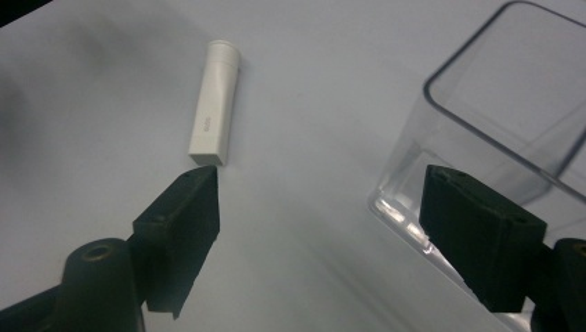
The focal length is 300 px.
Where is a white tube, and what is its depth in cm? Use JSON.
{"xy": [208, 147], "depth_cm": 17.9}
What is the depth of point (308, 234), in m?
0.17
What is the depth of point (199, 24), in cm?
26.0
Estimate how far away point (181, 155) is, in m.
0.20
